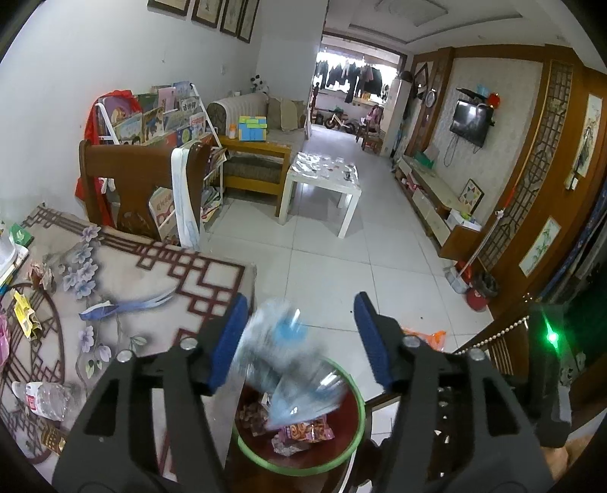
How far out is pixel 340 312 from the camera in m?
1.321

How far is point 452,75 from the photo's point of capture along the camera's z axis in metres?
2.219

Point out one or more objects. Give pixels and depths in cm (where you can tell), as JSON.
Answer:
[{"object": "patterned cloth", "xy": [125, 273], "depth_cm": 37.0}, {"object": "plastic bottle", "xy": [42, 398]}, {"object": "bookshelf", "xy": [159, 113], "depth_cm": 98.7}, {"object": "wooden chair", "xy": [140, 182], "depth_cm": 43.1}, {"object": "white side table", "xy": [323, 182], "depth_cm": 163.6}, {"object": "yellow wrapper", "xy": [25, 315]}]

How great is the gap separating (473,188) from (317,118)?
4331 mm

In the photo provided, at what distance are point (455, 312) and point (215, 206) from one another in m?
2.038

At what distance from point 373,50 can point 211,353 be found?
19.668 feet

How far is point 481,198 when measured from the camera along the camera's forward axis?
1837 millimetres

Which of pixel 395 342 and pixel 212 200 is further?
pixel 212 200

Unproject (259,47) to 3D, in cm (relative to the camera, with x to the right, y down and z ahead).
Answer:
(-59.0, -266.2, 242.3)

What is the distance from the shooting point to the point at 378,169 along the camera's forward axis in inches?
139.38

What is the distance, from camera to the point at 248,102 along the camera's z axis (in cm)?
209.5

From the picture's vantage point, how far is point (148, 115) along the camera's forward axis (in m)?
0.879

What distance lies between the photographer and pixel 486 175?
176.7 cm

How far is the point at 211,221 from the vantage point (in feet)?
5.666

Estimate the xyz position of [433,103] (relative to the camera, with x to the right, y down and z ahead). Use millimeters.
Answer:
(2036, -2077, 2751)

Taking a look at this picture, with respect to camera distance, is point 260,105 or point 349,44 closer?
point 260,105

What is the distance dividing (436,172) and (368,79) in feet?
10.303

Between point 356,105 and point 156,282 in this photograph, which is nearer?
point 156,282
